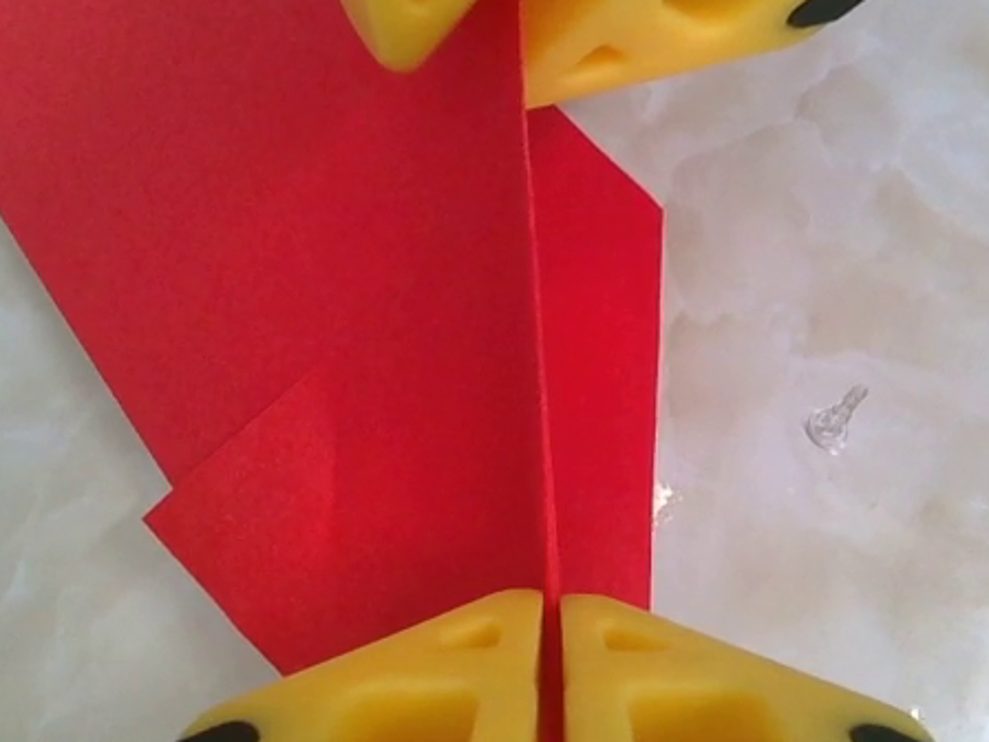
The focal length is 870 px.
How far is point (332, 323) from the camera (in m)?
0.130
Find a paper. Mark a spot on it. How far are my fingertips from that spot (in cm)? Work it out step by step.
Where the fingertips would meet: pixel (556, 636), depth ≈ 9.4 cm
Paper: pixel (325, 277), depth ≈ 13.1 cm
Ahead = object depth − fingertip depth = 13.1 − 9.4 = 3.7 cm
Right of the fingertips ≈ -3.4 cm
Down from the fingertips ≈ -4.1 cm
Straight-line distance = √(ahead² + right² + down²) = √(3.7² + (-3.4)² + (-4.1)²) = 6.5 cm
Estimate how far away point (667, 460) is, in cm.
14.0
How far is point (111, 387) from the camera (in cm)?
14.0
